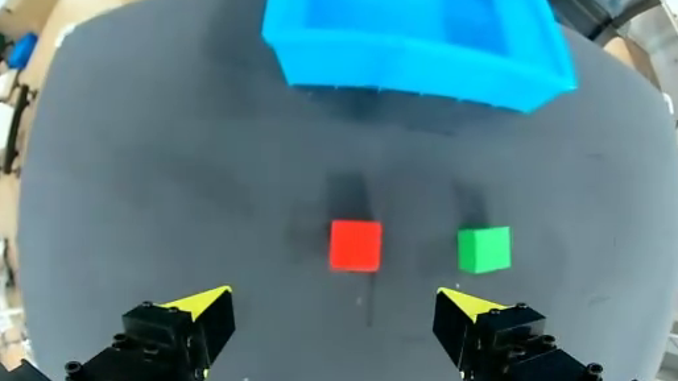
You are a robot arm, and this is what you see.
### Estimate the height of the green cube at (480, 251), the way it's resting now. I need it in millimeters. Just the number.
30

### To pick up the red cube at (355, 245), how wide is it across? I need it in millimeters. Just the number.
31

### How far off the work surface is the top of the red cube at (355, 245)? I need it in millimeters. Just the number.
29

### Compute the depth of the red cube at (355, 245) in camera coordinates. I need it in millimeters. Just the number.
168

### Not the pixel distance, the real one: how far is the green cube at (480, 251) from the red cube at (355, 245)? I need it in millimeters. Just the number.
87

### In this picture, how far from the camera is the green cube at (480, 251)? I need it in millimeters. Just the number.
167

